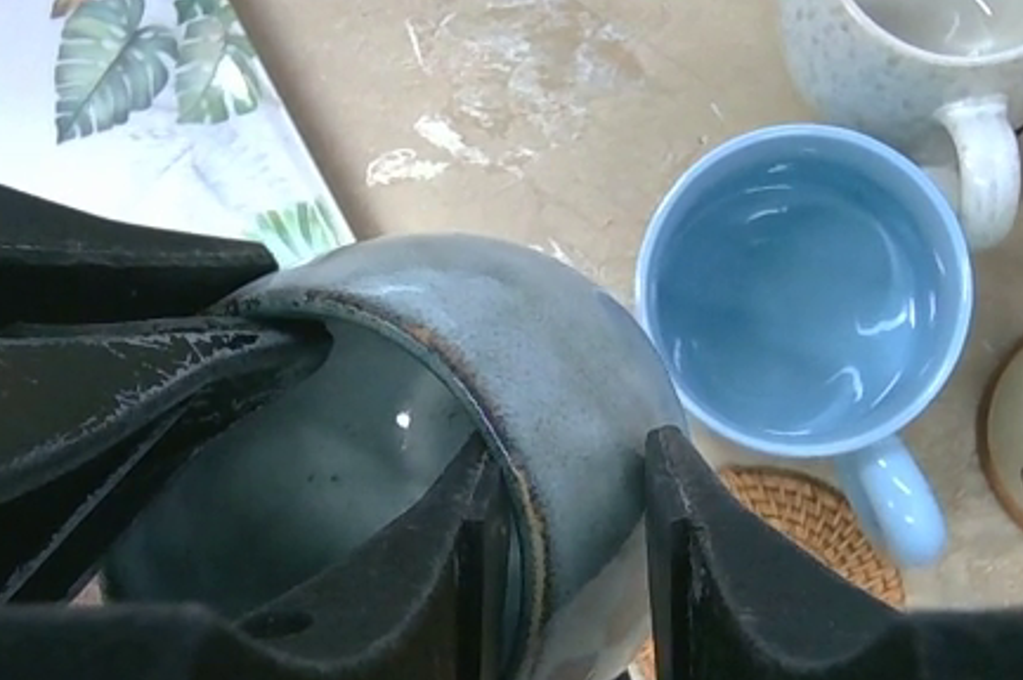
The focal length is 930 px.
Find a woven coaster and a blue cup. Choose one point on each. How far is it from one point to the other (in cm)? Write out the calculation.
Woven coaster: pixel (802, 506), depth ~ 33.2 cm
Blue cup: pixel (802, 263), depth ~ 33.1 cm
Offset across the image ~ 8.7 cm
Depth offset = 33.2 - 33.1 = 0.1 cm
Distance = sqrt(offset across the image**2 + depth offset**2) = sqrt(8.7**2 + 0.1**2) = 8.7 cm
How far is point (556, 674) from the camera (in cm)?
12.8
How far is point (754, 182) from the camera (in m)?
0.295
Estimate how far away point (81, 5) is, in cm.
38.9
